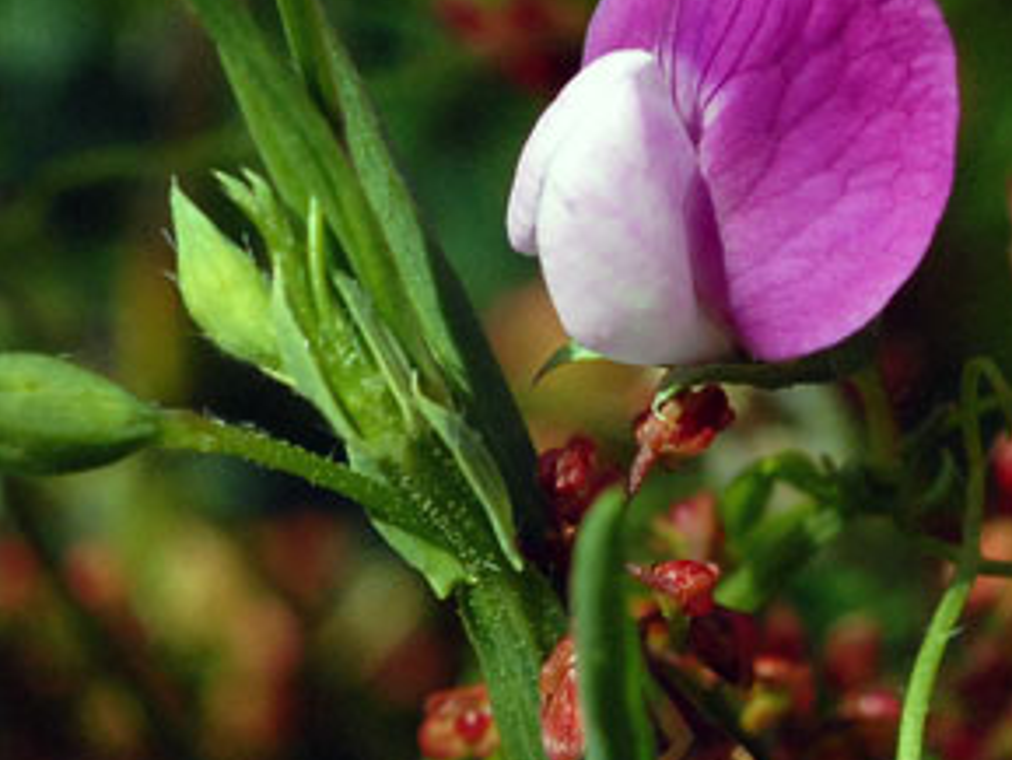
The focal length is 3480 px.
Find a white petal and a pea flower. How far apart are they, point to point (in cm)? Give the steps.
White petal: pixel (614, 215), depth ≈ 13.1 cm
Pea flower: pixel (740, 117), depth ≈ 13.3 cm
Difference across the image ≈ 0.6 cm
Depth difference = 13.3 − 13.1 = 0.2 cm
Straight-line distance = √(difference across the image² + depth difference²) = √(0.6² + 0.2²) = 0.6 cm
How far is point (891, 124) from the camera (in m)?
0.130
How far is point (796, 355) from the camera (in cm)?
13.2
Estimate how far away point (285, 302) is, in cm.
13.2
